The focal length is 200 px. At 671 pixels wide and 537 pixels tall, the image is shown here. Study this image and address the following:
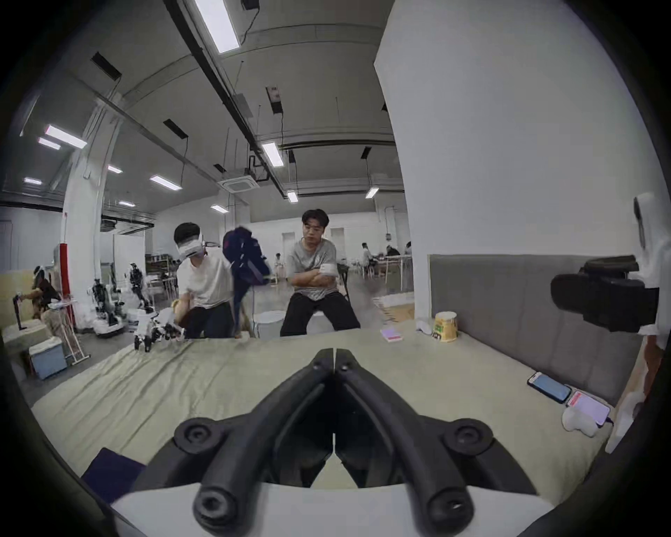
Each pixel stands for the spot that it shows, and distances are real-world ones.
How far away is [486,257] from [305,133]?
6.369m

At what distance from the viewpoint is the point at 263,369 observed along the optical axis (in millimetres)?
688

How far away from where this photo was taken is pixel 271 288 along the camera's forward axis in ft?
22.026

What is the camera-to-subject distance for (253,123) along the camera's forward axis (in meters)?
4.625

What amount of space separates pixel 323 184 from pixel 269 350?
347.75 inches

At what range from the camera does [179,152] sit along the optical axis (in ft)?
15.317

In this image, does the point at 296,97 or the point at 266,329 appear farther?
the point at 296,97

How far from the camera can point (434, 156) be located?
3.335 ft

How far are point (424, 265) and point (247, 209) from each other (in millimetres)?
8720

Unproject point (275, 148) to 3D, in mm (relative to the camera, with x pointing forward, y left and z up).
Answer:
(3807, 1354, 2700)

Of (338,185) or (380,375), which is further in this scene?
(338,185)

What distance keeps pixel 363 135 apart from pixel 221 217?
696.1 centimetres

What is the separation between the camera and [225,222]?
26.560 feet

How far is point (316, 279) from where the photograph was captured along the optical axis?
1534 mm

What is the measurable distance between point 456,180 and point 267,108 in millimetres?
5874

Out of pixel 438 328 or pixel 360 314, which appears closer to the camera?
pixel 438 328

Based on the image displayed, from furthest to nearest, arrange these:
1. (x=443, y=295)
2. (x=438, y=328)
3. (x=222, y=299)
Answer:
(x=222, y=299) → (x=443, y=295) → (x=438, y=328)

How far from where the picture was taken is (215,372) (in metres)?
0.635

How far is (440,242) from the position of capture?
1.130 meters

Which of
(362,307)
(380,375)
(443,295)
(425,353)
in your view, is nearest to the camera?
(380,375)

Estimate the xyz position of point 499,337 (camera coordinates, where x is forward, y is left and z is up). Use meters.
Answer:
(0.570, -0.635, -0.265)

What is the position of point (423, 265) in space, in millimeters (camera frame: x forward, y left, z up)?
(1389, -652, 28)

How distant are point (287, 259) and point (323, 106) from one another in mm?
5337
